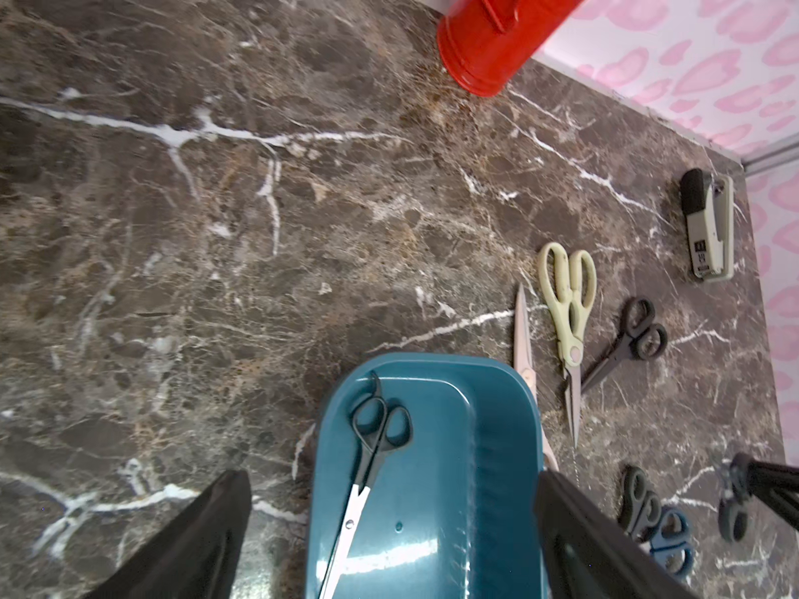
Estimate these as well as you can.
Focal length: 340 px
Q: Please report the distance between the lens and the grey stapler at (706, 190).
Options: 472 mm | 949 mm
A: 472 mm
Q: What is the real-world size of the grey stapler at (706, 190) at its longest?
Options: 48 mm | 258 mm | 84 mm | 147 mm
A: 147 mm
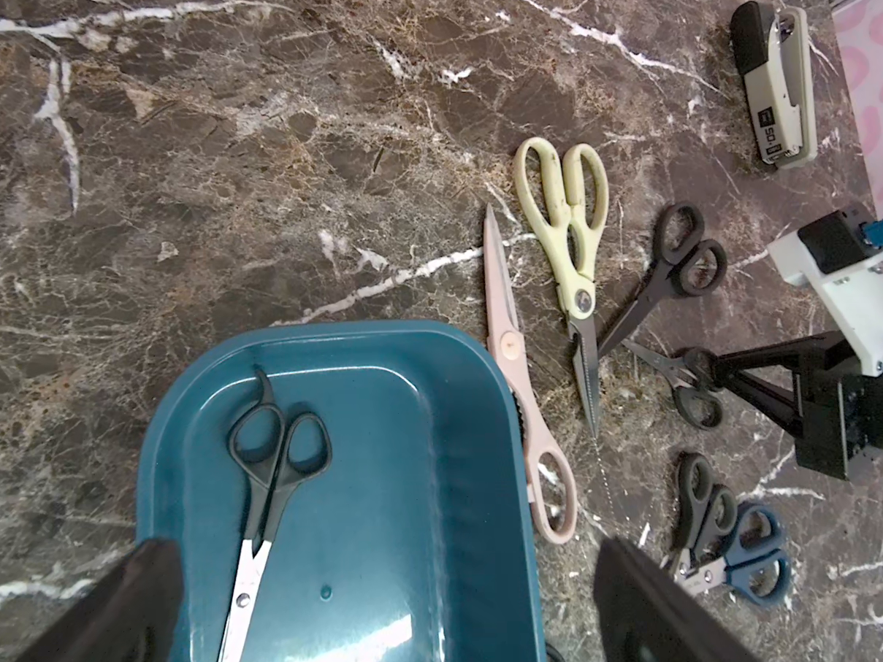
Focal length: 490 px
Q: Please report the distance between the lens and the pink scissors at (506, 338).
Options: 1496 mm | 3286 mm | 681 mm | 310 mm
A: 310 mm
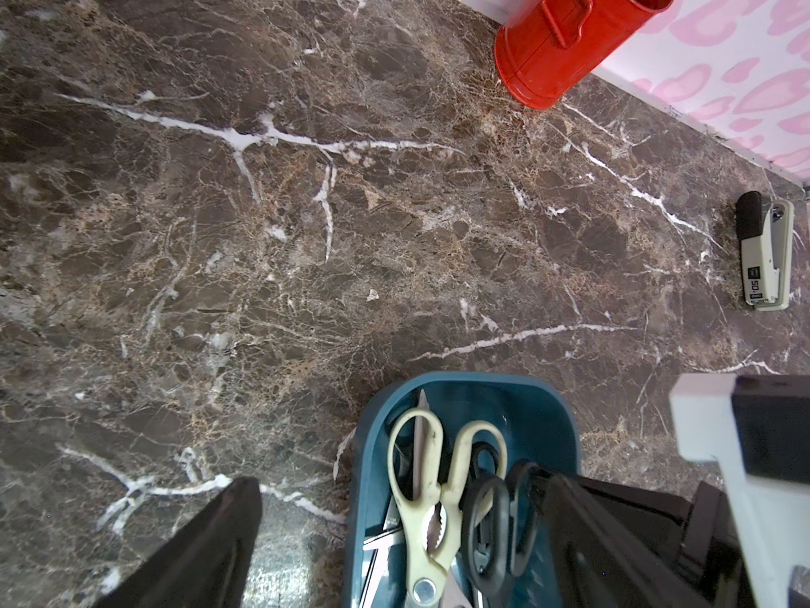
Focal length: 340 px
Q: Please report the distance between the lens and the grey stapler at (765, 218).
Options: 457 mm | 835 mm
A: 457 mm
